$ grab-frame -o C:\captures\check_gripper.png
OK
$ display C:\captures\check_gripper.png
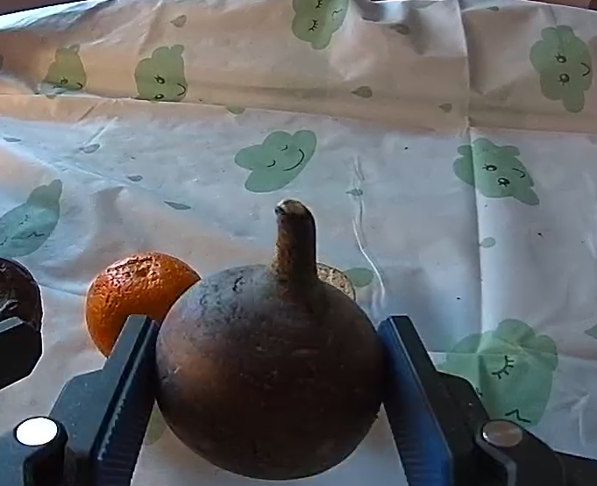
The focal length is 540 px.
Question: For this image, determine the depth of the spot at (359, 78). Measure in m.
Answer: About 0.34 m

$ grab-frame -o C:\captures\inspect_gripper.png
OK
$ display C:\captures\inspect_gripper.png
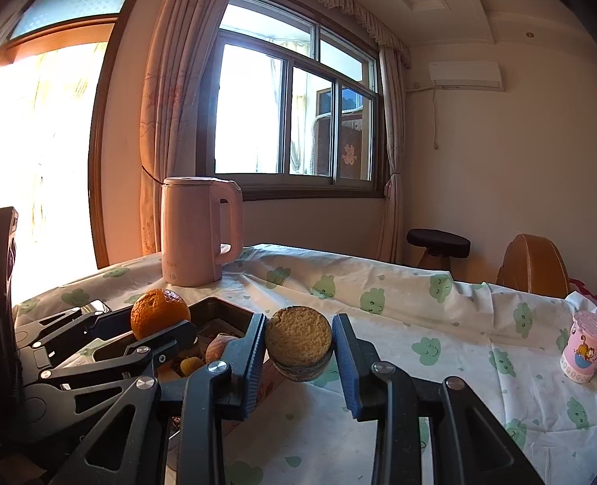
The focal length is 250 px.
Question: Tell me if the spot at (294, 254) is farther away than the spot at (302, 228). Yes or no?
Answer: No

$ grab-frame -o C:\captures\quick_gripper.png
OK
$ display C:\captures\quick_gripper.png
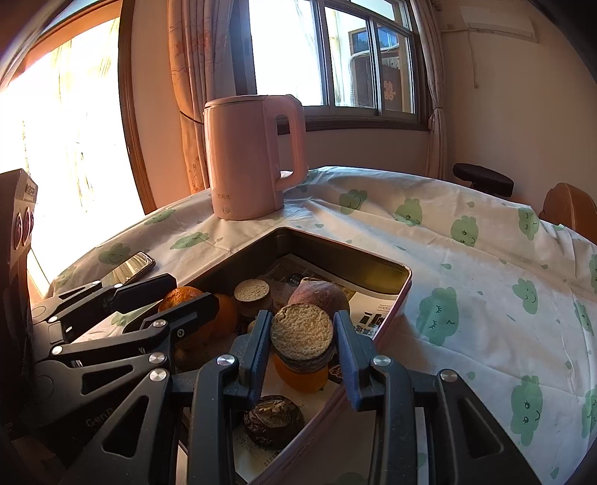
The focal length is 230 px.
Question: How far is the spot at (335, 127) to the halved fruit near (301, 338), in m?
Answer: About 1.41 m

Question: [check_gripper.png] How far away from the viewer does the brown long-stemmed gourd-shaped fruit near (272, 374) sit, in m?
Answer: About 0.09 m

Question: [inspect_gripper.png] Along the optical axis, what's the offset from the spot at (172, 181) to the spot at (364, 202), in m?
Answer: About 1.69 m

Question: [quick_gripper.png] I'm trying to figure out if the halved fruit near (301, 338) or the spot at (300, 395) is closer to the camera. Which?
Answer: The halved fruit near (301, 338)

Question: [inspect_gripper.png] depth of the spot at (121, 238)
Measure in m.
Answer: About 0.91 m

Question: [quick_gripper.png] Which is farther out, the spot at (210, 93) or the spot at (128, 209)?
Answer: The spot at (128, 209)

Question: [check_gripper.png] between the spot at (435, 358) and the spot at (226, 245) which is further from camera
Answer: The spot at (226, 245)

